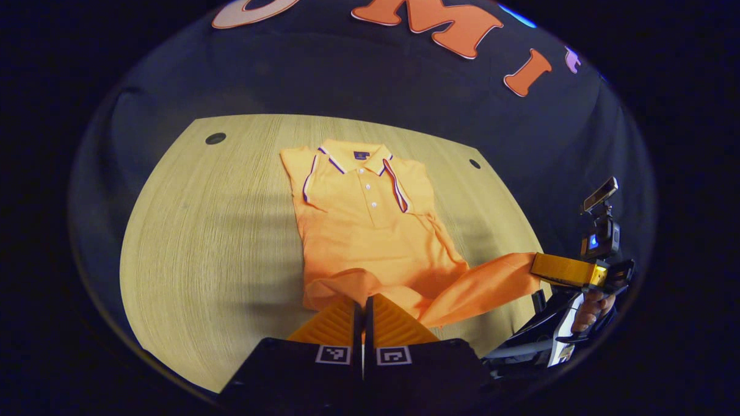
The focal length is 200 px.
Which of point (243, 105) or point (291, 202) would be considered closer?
point (291, 202)

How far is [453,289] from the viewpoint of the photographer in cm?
18.7

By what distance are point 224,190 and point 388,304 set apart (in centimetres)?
35.0

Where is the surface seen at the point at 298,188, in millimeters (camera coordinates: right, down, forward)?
(-130, -41, 335)

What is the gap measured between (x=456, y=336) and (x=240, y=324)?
0.328 metres

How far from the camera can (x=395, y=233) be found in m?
0.338

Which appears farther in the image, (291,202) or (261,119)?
(261,119)

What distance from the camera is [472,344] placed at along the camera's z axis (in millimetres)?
225

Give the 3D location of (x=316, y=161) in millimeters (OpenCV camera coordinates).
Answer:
(-111, -112, 389)

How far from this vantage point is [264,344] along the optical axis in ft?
0.193

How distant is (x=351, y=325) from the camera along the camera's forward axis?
0.314 ft

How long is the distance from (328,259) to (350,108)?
0.513 m

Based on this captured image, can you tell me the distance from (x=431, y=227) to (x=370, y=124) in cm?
45.8

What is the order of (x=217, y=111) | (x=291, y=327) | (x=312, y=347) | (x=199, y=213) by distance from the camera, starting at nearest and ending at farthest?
(x=312, y=347) → (x=291, y=327) → (x=199, y=213) → (x=217, y=111)

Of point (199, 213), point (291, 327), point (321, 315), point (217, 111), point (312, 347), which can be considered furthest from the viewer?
point (217, 111)

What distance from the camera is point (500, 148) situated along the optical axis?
0.727 meters

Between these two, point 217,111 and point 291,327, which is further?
point 217,111

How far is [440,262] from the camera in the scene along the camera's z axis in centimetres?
31.8

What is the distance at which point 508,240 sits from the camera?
439mm

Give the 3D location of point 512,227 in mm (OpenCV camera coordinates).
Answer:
(443, 66, 485)

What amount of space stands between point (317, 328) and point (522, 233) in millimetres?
663

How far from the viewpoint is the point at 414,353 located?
6.1cm

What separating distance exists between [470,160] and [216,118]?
0.952m
